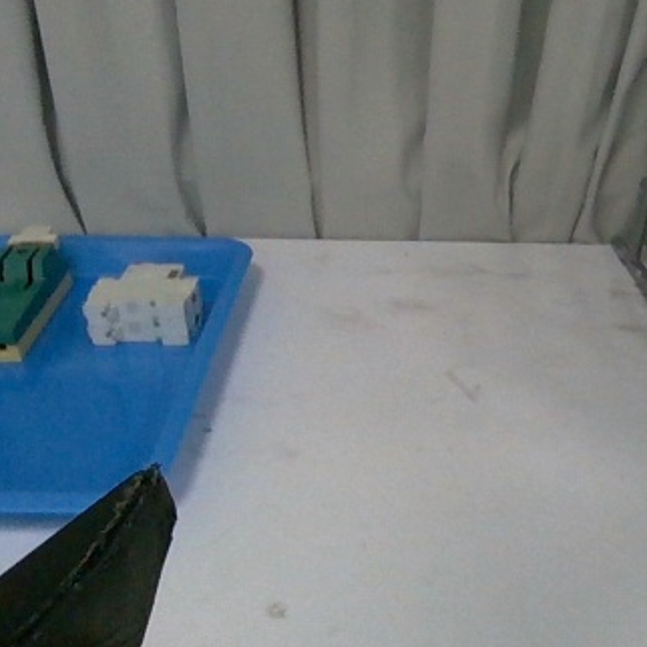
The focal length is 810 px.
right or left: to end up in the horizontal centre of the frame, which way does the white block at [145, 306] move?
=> right
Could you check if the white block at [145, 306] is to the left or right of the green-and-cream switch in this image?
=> right
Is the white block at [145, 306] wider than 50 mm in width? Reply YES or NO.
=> YES
